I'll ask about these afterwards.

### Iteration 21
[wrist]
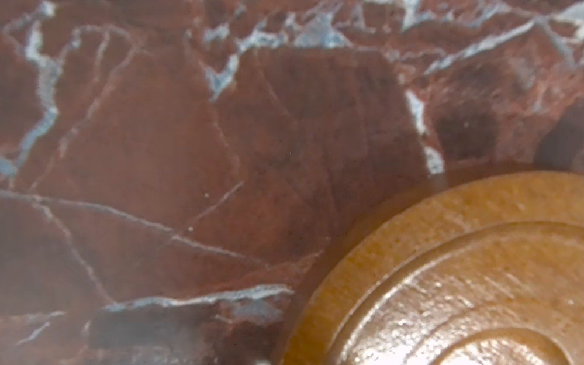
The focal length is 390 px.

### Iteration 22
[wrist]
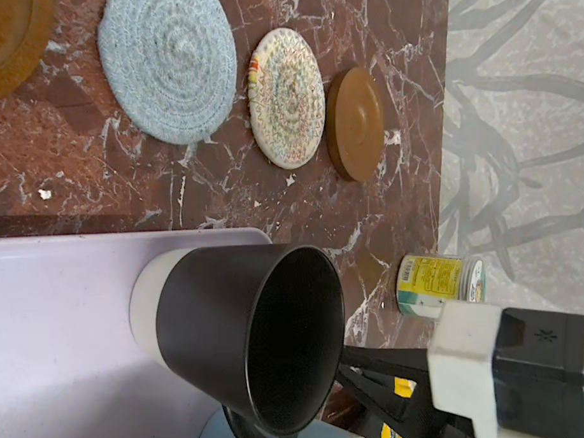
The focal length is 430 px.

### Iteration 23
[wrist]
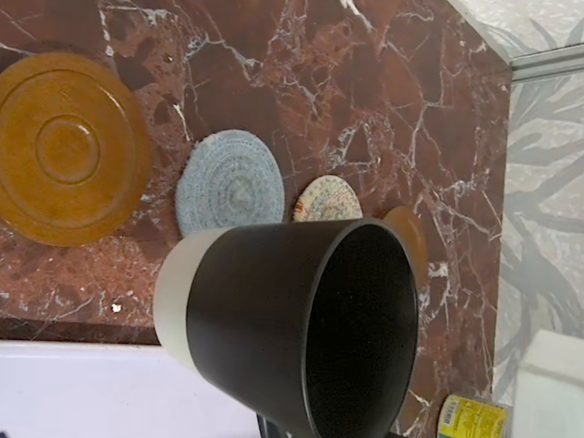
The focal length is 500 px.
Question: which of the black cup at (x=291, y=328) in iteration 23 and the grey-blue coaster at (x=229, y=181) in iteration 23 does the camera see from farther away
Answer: the grey-blue coaster

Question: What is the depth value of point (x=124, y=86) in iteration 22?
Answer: 9.3 in

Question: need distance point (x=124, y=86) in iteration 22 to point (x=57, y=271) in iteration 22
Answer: 4.1 in

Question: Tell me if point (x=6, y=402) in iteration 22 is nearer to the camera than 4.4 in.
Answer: no

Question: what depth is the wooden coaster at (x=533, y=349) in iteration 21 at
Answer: 3.5 in

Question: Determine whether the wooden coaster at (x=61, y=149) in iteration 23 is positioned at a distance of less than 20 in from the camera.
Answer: yes

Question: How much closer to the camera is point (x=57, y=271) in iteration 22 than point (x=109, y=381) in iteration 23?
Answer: 4.5 in

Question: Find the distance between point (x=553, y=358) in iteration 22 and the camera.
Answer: 5.7 in

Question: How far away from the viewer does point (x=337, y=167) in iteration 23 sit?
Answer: 19.8 in

